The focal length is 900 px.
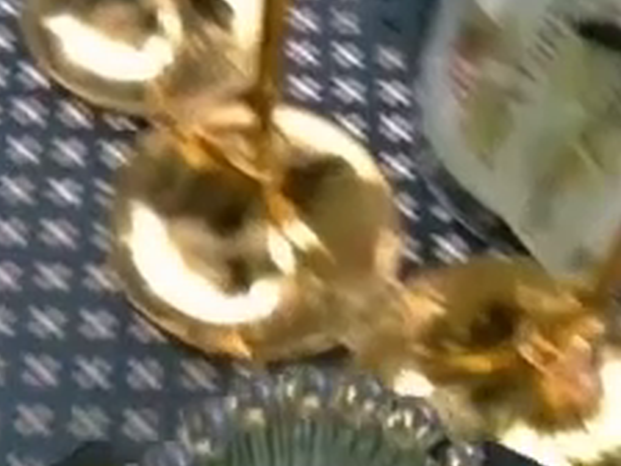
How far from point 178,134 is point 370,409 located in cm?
12.3

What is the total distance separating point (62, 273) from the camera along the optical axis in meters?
0.195

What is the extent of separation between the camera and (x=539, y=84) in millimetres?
158

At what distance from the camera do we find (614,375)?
18.6cm

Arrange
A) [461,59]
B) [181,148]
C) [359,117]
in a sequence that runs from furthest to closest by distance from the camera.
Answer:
1. [359,117]
2. [181,148]
3. [461,59]

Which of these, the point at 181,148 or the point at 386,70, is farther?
the point at 386,70

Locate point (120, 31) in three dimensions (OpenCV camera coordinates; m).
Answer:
(-0.046, -0.048, 0.219)

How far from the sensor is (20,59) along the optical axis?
22.5 centimetres

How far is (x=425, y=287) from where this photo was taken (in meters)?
0.196

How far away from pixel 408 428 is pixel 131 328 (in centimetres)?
10.6

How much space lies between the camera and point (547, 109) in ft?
0.519

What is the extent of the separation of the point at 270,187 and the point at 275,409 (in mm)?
96

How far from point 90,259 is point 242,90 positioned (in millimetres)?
54

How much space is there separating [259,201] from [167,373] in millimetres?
41

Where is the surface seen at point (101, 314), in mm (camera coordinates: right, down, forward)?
(-46, 18, 191)

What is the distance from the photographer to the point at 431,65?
208 millimetres

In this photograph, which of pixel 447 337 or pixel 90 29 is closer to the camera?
pixel 447 337

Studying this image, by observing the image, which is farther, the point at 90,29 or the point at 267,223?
the point at 90,29

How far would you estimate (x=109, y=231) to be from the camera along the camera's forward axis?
200 millimetres

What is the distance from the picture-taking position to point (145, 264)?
19.4cm

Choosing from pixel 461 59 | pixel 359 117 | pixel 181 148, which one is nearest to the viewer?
pixel 461 59

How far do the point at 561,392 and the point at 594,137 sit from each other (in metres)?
0.052

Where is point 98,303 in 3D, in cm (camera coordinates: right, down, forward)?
(-4.7, 1.5, 19.2)
